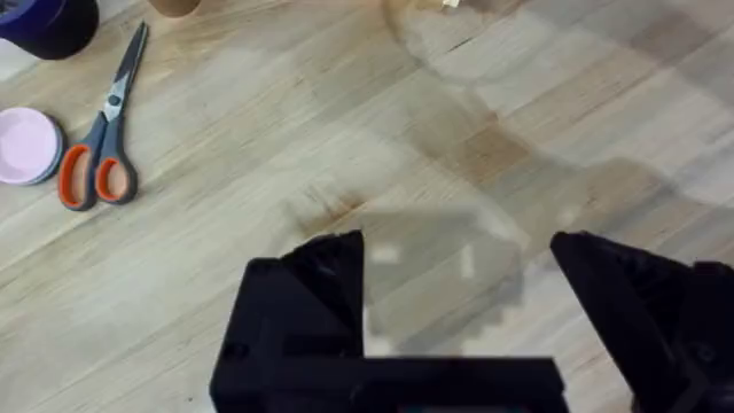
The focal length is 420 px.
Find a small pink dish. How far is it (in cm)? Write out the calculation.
Location: (24, 146)
Opposite edges: (33, 108), (33, 184)
Span in the image = 184 − 108 = 76 px
True span ≈ 7.8 cm
Distance from the camera = focal length × true span ÷ span in the image = 420 × 7.8 ÷ 76 = 43.1 cm
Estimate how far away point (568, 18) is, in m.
0.44
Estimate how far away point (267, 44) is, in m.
0.45
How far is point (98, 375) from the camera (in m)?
0.42
